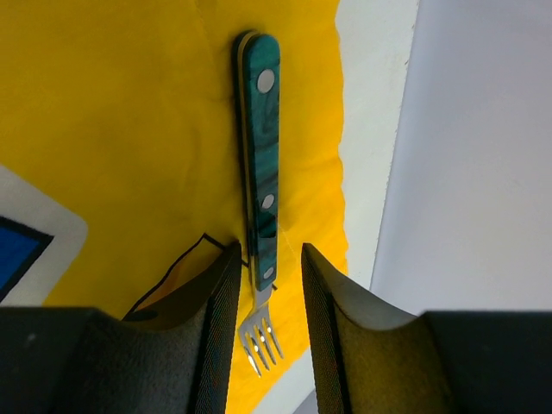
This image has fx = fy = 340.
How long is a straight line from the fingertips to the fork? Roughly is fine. 0.09 metres
